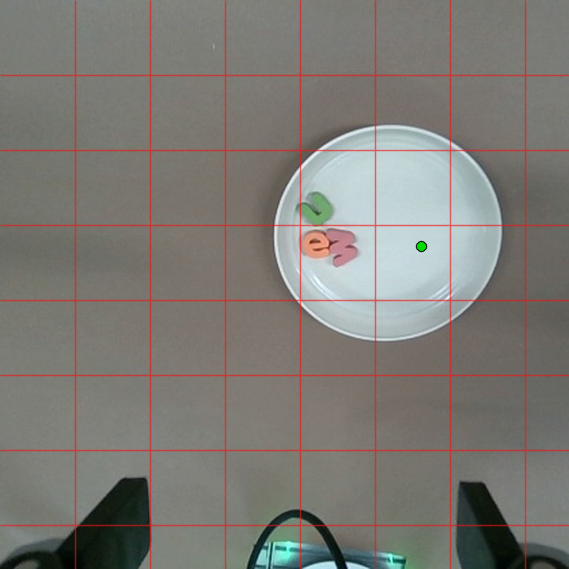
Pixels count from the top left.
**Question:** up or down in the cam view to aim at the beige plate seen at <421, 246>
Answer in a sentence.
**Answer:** The gripper, to aim squarely at the beige plate seen at <421, 246>, must move in the image up.

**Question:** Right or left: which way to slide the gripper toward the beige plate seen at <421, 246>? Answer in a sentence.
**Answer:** The lateral correction needed for the beige plate seen at <421, 246> is to the right.

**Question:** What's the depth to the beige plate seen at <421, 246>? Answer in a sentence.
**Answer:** From the look of it, the beige plate seen at <421, 246> is 0.48 m from the camera.

